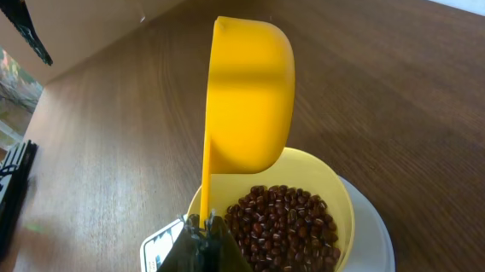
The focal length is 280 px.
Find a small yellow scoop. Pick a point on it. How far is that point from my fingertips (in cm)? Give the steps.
Where the fingertips would meet: pixel (208, 230), depth ~ 9.5 cm
Small yellow scoop: pixel (252, 72), depth ~ 9.6 cm
Forward = object depth - fingertip depth = 9.6 - 9.5 = 0.1 cm
Right of the fingertips ~ 1.5 cm
Down from the fingertips ~ -5.4 cm
Total distance = sqrt(forward**2 + right**2 + down**2) = sqrt(0.1**2 + 1.5**2 + (-5.4)**2) = 5.6 cm
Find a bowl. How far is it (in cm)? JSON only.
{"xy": [298, 170], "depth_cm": 22.5}
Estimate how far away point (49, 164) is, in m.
0.54
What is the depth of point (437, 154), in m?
0.25
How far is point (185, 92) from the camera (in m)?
0.50
